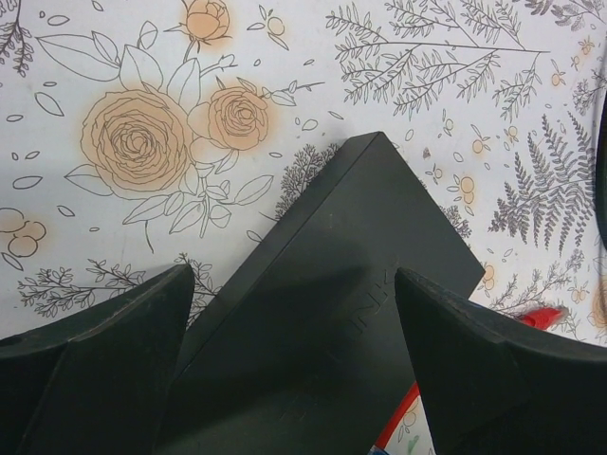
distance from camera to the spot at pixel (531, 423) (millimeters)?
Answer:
around 65 mm
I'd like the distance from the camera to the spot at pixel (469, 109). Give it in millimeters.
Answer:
around 215 mm
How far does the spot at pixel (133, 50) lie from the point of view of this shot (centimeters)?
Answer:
around 13.7 cm
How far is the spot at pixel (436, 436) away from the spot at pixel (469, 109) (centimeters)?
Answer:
around 18.0 cm
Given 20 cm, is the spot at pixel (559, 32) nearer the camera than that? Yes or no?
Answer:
no
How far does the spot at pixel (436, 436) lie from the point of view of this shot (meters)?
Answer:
around 0.105 m
